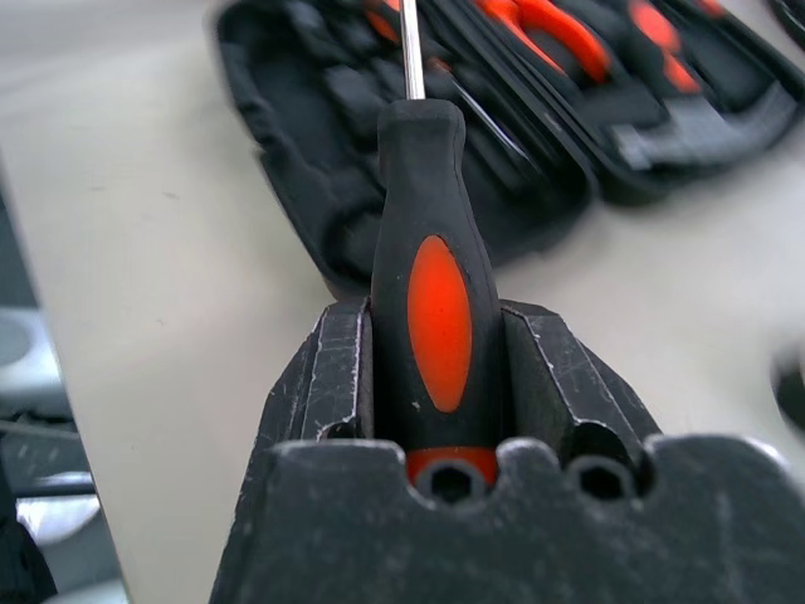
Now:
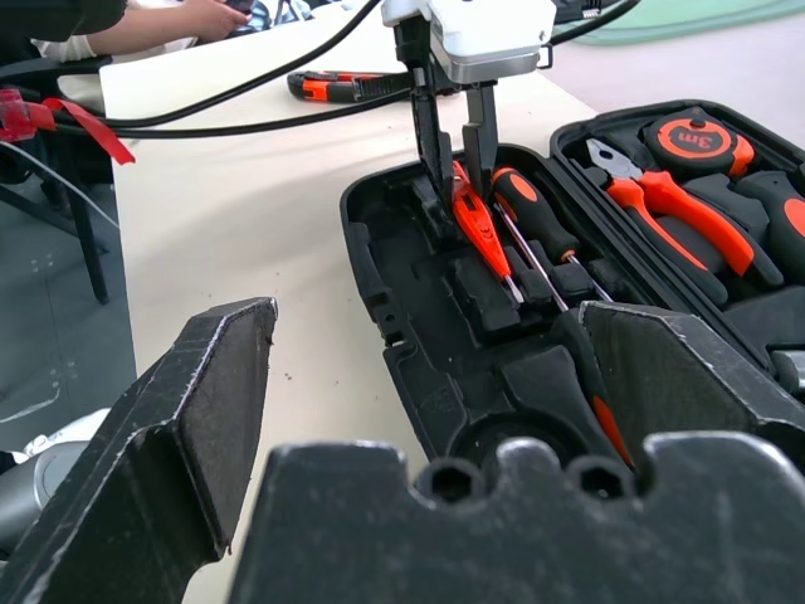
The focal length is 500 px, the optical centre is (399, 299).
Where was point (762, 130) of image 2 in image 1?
out of view
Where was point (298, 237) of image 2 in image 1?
[174, 69]
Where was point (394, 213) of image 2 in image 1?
[271, 38]
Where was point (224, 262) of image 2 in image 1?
[96, 96]
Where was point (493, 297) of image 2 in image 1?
[364, 104]
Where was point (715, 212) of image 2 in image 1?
[575, 19]
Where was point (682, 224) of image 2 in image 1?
[547, 35]
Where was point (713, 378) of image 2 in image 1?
on the gripper
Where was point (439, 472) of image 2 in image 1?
on the gripper
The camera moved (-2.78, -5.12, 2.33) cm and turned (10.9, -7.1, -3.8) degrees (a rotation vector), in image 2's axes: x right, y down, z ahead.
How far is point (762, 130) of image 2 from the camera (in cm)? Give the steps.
Match in image 1: out of view, so can't triangulate
Depth by eye ≈ 32.6 cm
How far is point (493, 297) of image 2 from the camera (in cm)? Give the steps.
Match in image 1: (364, 104)
Lens distortion: small
Corrected for the turn = (364, 104) rotated by (-10.9, 7.1, 3.8) degrees = (436, 207)
Parallax in y = 207 - 297 = -90 px
Pixels from centre = 207 - 299 = -92 px
Depth = (focal length · move down - pixels from centre · move ahead) / parallax = (500 · (-5.12) - (-92) · 2.33) / (-90) = (-2560 - (-214.36)) / (-90) = -2345.64 / (-90) = 26.1 cm
